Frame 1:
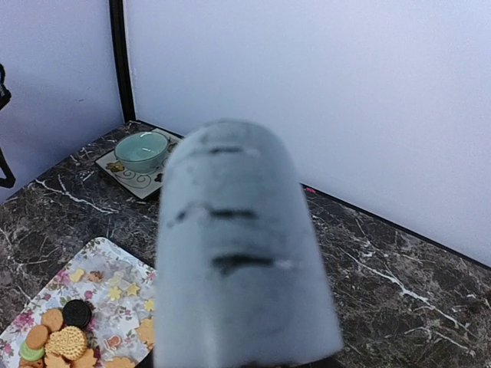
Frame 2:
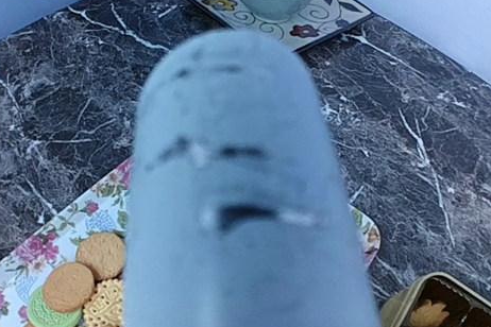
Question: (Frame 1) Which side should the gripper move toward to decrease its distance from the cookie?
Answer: left

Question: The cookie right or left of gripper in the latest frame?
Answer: left

